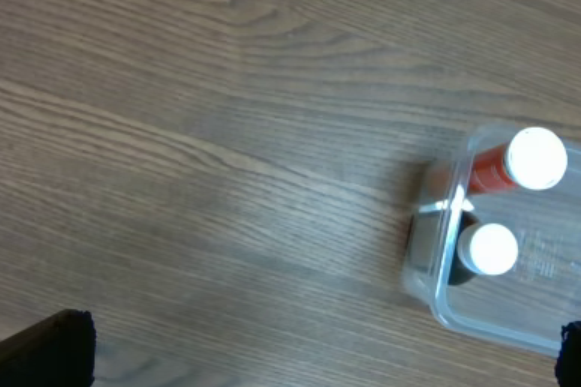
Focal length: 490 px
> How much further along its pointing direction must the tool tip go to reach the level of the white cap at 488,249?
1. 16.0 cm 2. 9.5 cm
1
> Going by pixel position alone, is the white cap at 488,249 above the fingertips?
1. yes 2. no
1
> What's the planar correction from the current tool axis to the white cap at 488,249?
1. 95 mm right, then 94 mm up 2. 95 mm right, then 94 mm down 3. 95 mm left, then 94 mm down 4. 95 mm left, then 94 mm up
2
